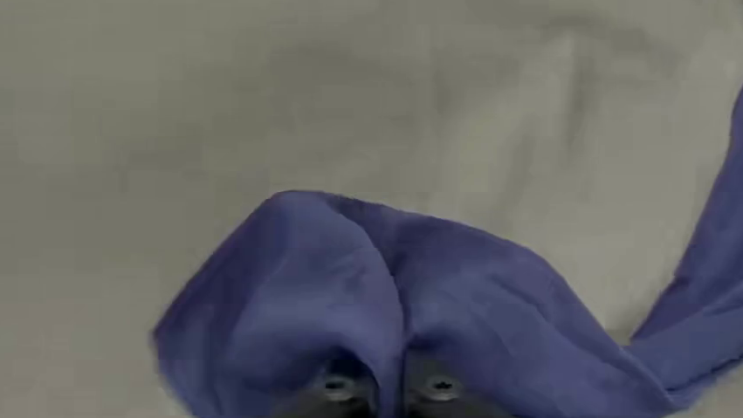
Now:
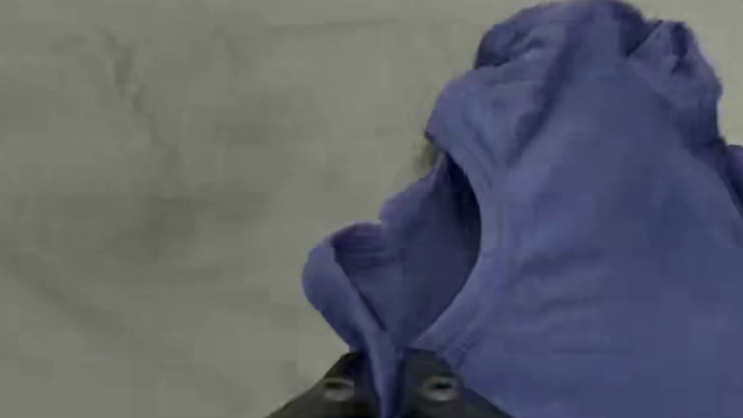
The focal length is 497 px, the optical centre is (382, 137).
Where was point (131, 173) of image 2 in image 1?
out of view
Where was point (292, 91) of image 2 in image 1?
out of view
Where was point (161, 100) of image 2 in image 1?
out of view
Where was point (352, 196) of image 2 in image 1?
out of view
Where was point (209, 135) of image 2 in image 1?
out of view
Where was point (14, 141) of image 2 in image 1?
out of view
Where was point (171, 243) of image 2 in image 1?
out of view
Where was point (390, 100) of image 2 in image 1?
out of view
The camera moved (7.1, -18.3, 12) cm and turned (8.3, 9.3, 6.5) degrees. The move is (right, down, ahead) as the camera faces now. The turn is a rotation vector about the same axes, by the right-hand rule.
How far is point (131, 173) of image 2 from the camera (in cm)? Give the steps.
Match in image 1: out of view, so can't triangulate
Depth ~ 23.4 cm
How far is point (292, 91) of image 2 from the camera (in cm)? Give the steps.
Match in image 1: out of view, so can't triangulate
Depth ~ 28.6 cm
